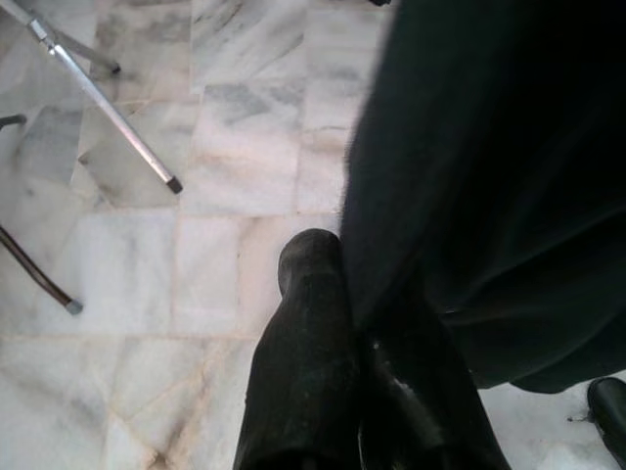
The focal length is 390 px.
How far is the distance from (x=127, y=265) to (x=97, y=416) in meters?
0.301

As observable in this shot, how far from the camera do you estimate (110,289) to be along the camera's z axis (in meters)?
0.837

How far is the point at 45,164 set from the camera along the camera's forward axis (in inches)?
38.40

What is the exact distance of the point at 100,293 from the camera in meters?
0.840

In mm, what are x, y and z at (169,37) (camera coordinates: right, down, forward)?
(-378, -529, 1037)

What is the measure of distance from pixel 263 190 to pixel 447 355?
0.794m

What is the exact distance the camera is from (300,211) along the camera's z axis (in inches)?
31.71

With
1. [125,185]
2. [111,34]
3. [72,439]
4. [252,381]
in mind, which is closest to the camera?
[252,381]

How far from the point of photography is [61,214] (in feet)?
3.008

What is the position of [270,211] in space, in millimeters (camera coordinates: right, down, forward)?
(-86, -51, 817)

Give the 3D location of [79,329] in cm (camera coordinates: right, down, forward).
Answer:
(-49.2, 19.7, 82.7)

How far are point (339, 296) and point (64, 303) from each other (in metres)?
0.922

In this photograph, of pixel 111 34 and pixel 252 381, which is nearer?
pixel 252 381

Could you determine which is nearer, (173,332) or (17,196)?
(173,332)

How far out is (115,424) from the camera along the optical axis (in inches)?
29.58

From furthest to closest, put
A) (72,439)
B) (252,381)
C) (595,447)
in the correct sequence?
(72,439) > (595,447) > (252,381)

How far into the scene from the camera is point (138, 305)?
813 mm

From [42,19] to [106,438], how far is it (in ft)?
2.564

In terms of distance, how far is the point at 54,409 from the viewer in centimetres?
79.1

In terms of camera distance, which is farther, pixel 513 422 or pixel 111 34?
pixel 111 34

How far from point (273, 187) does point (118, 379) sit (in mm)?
495

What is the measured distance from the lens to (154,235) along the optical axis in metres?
0.852

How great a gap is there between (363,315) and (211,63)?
3.424ft
